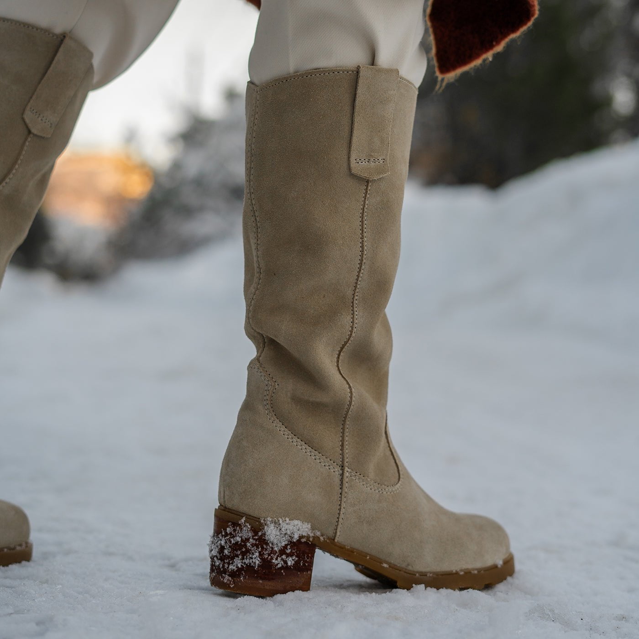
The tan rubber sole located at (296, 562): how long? It comes to about 25.5 centimeters.
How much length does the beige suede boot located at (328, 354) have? 43.5 centimeters or so.
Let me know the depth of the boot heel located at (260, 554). I'd say 85.9 centimeters.
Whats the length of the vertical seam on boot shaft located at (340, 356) Somewhere around 32.3 centimeters.
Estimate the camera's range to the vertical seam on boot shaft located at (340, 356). It's 90.8 centimeters away.
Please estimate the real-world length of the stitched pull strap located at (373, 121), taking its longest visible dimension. Roughly 9.8 centimeters.
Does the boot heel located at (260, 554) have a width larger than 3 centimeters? yes
